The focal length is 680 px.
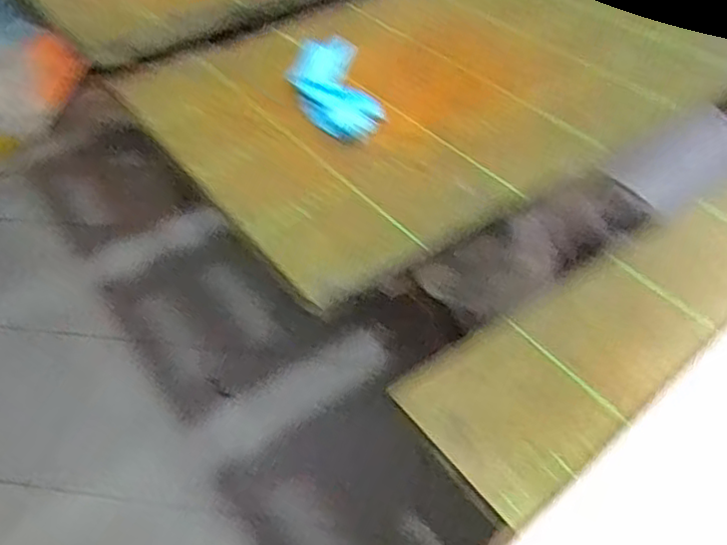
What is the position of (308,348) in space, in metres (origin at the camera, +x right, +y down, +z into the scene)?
(-0.137, 0.189, 1.707)

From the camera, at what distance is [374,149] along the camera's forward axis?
648 mm

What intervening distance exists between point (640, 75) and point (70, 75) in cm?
232.9

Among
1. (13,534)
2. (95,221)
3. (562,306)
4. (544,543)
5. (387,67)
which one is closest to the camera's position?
(544,543)

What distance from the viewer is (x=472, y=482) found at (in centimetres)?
38.9

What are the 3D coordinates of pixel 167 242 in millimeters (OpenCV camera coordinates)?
(-681, -104, 2362)

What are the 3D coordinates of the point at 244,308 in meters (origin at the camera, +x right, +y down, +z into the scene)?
(-0.309, 0.093, 1.776)

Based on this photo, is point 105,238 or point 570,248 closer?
point 570,248

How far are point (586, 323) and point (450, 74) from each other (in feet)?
1.306

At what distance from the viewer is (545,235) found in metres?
0.561

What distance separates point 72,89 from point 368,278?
2436mm

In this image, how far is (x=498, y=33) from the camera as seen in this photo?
2.747 feet

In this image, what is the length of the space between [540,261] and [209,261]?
1.426 meters

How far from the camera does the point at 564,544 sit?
31.9 cm

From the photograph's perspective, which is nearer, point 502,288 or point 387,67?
point 502,288

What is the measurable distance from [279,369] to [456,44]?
107.3cm

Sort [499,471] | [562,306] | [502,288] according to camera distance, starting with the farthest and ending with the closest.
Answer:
[502,288], [562,306], [499,471]

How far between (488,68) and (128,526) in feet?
4.122

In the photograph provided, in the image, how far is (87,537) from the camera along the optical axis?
4.823ft

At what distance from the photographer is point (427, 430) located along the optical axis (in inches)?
16.00

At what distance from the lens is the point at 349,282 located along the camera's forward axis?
50.2cm

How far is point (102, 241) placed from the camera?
2391mm

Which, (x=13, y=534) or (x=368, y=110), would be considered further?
(x=13, y=534)
